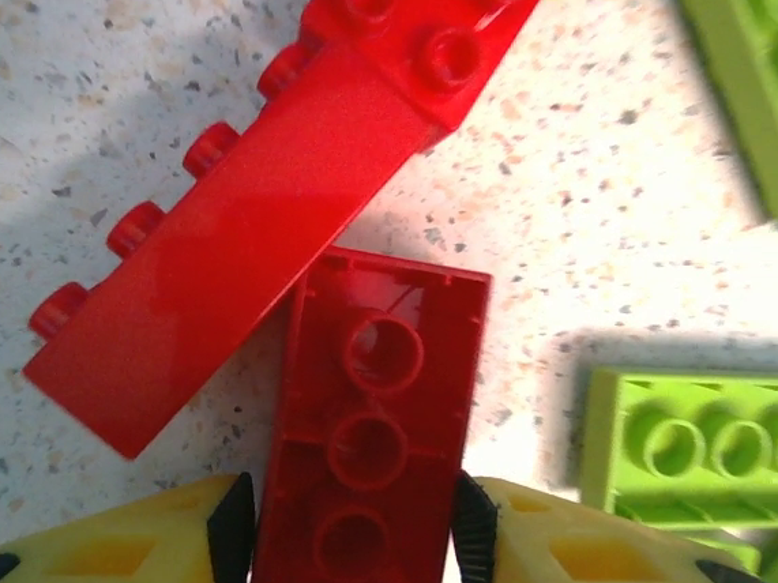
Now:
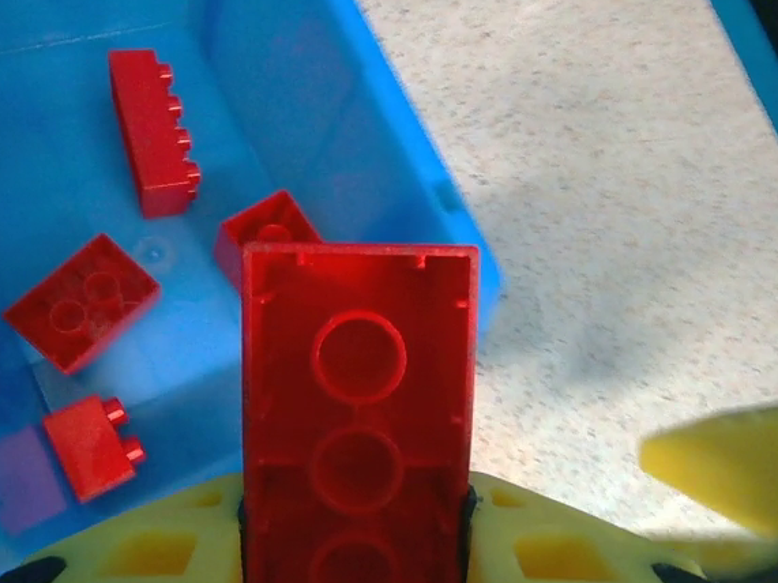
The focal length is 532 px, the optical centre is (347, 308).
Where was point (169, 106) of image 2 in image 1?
out of view
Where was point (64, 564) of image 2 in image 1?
on the gripper
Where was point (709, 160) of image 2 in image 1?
out of view
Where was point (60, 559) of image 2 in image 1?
on the gripper
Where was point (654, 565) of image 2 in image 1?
on the gripper
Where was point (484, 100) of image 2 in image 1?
out of view
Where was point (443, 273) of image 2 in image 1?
moved
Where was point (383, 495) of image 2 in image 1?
moved
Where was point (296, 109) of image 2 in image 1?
out of view
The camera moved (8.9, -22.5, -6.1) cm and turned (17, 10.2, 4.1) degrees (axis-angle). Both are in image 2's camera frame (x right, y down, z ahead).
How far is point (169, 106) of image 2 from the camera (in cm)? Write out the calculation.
Match in image 1: out of view, so can't triangulate
Depth ≈ 22.3 cm
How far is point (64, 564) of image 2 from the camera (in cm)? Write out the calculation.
Match in image 1: it moves with the camera, so can't triangulate
Depth ≈ 6.3 cm
